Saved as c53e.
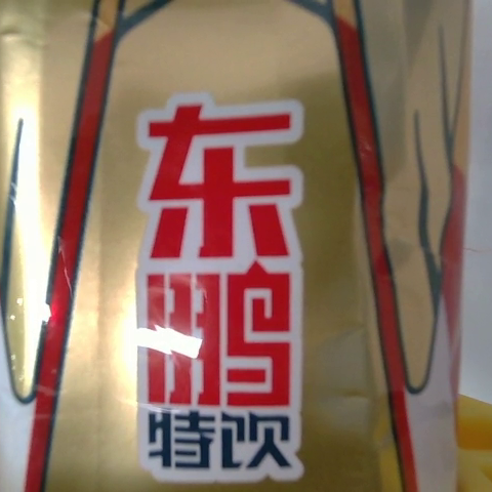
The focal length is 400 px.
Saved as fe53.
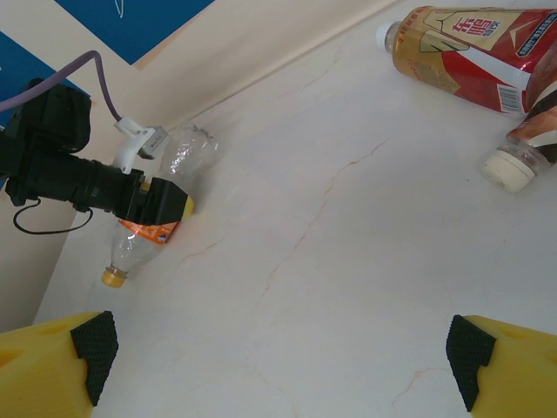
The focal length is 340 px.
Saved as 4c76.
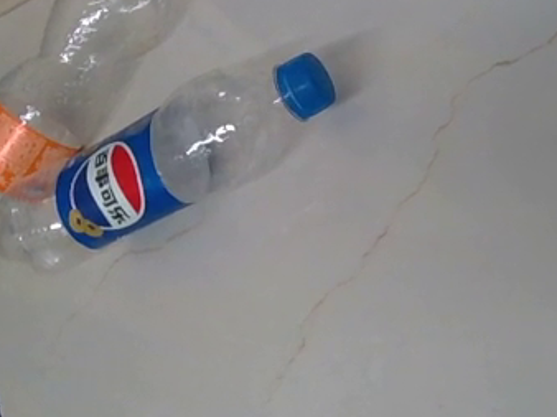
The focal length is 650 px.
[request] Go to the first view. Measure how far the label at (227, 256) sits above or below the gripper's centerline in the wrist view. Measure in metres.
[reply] up: 0.049m
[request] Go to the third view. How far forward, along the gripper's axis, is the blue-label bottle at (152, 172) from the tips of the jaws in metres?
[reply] 0.236m
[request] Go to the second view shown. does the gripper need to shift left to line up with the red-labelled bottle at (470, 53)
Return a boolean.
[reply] false
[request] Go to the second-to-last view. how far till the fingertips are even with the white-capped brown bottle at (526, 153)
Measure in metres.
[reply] 0.165m
